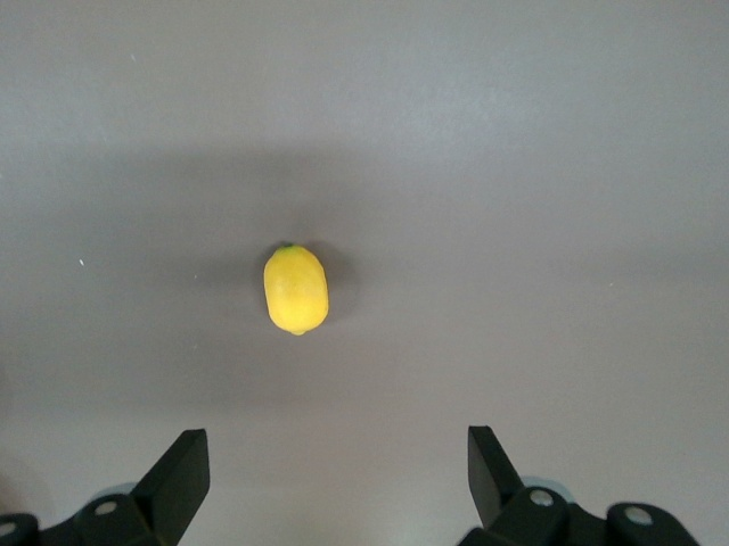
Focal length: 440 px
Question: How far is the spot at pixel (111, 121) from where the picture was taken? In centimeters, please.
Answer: It's 41.4cm away.

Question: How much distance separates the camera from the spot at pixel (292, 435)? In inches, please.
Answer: Maybe 20.6in.

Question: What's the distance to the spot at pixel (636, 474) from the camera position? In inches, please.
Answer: Maybe 21.5in.

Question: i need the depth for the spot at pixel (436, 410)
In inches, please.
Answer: Close to 20.2in.

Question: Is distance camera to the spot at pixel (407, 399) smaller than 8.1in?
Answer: No.

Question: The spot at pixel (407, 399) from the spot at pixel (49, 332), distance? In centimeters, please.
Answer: I'd say 40.4cm.

